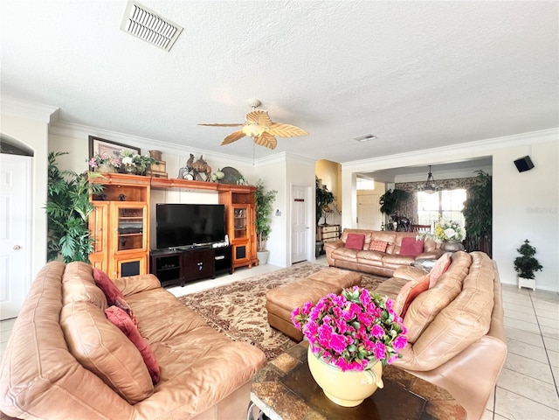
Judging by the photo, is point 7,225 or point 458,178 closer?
point 7,225

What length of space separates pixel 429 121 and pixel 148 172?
4586 millimetres

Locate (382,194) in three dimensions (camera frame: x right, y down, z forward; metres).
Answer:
(3.74, -0.56, 8.37)

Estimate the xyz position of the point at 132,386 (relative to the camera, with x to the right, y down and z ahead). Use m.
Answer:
(-0.60, 0.72, 0.94)

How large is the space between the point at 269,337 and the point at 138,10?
2.89 metres

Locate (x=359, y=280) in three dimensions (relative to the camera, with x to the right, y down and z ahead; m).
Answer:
(1.06, 0.93, 3.04)

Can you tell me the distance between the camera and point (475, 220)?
17.3ft

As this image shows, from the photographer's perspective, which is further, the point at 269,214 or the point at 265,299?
the point at 269,214

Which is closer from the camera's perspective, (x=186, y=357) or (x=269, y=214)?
(x=186, y=357)

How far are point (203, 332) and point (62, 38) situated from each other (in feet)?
8.13

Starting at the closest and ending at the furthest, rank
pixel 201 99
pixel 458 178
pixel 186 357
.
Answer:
pixel 186 357
pixel 201 99
pixel 458 178

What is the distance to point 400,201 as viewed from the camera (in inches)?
322

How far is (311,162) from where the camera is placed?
595cm

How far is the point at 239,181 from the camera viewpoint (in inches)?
205

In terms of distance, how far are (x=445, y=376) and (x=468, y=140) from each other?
4604 mm

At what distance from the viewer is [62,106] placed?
2.90 m

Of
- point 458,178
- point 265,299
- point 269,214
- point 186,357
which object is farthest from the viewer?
point 458,178

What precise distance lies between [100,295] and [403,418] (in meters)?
1.71

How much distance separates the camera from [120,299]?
66.9 inches

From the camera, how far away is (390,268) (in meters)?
4.35

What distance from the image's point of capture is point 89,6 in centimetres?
149

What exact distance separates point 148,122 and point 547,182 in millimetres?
6414

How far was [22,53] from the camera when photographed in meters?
1.92
